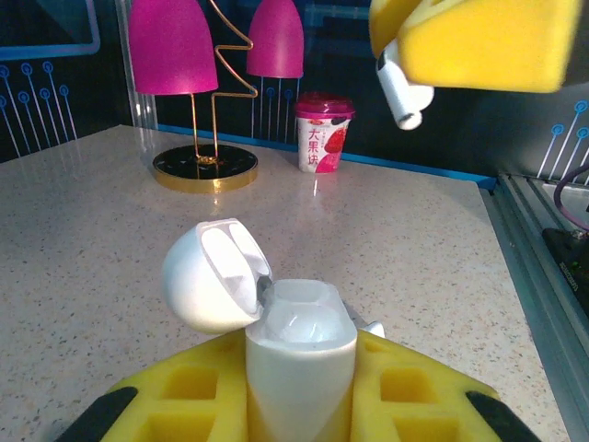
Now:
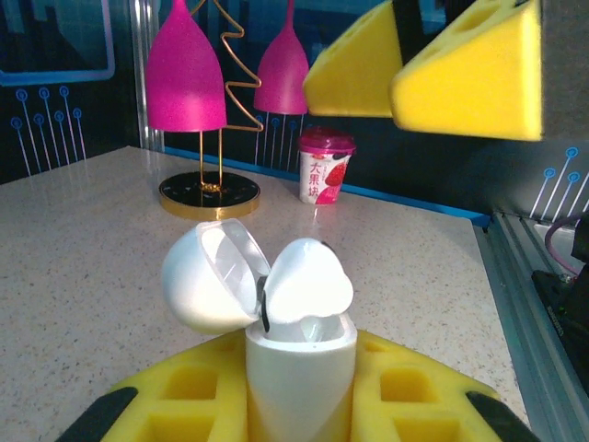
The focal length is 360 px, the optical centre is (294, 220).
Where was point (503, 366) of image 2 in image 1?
[517, 323]
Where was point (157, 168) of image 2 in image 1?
[151, 144]
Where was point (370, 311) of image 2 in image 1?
[376, 275]
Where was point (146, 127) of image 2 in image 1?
[138, 104]
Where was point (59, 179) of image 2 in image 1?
[50, 159]
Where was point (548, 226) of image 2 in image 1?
[556, 185]
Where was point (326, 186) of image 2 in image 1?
[325, 153]
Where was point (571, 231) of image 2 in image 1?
[581, 190]
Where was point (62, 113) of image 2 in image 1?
[47, 90]
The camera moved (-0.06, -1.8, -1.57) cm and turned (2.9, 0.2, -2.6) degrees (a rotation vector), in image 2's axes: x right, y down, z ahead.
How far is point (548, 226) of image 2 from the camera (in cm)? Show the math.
Match in image 1: (556, 185)
Lens distortion: small
With the camera's turn undone = (556, 185) rotated by (-2.9, -0.2, 2.6) degrees = (554, 215)
Disparity in y = 215 − 226 = -11 px
Pixels from centre = 215 − 220 = -5 px
Depth = (focal length × move down − pixels from centre × move ahead) / disparity = (360 × (-1.8) − (-5) × (-1.57)) / (-11) = (-648 − 7.85) / (-11) = -655.85 / (-11) = 59.6 cm
